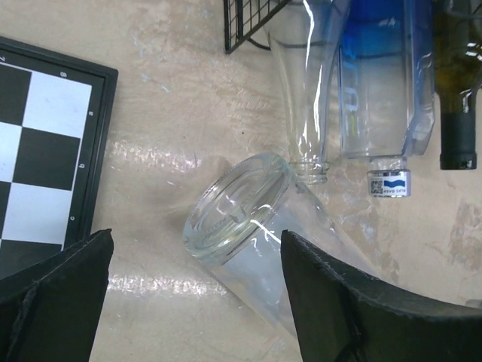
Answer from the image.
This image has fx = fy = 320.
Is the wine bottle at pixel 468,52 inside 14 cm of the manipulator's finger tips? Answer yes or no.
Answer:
no
